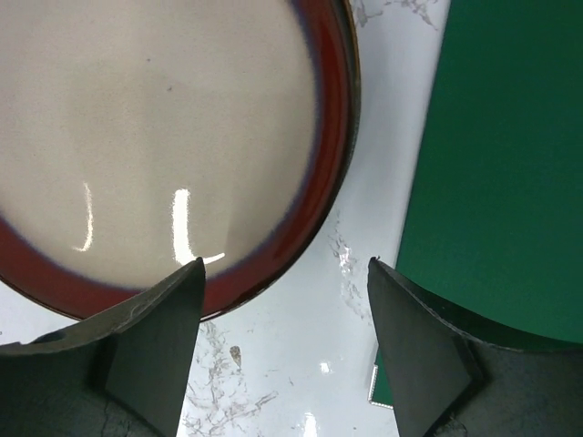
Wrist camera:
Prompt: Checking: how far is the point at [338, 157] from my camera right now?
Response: 153 millimeters.

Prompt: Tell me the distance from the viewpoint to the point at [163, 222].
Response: 173 millimeters.

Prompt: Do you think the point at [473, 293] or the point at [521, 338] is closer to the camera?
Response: The point at [521, 338].

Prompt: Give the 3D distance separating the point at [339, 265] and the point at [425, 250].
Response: 50 millimeters.

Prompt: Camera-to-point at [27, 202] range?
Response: 173 millimeters.

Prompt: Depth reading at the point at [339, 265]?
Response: 214 millimeters.

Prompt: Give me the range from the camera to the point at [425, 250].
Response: 201 millimeters.

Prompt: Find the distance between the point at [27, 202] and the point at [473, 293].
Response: 238 millimeters.

